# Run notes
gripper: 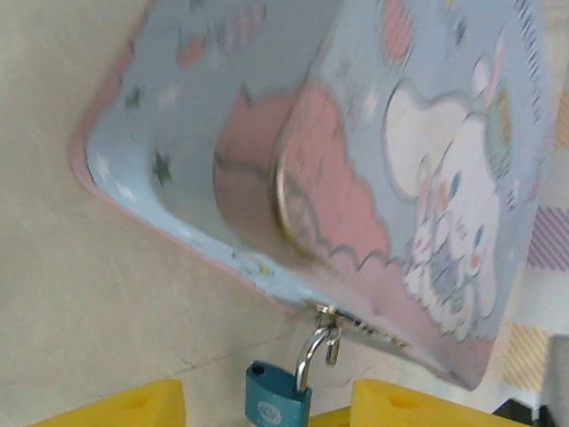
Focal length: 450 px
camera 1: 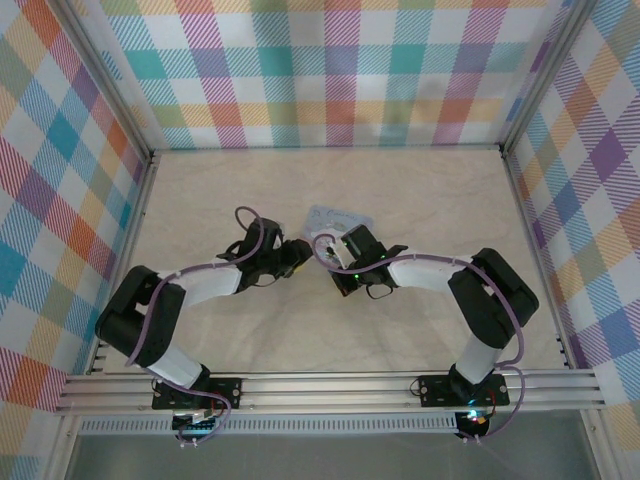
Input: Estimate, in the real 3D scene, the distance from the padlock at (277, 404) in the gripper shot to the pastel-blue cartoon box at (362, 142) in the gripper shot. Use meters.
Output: Around 0.107 m
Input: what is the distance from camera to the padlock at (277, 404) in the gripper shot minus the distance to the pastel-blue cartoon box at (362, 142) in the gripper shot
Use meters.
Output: Around 0.069 m
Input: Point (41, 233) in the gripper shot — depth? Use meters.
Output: Around 0.112 m
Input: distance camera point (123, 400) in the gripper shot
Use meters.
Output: Around 0.077 m
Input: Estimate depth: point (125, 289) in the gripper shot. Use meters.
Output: Around 0.133 m
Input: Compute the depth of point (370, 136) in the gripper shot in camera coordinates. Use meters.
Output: Around 0.086 m
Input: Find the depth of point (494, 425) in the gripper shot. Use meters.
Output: Around 0.069 m
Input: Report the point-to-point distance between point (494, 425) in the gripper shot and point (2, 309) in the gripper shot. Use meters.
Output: Around 0.110 m
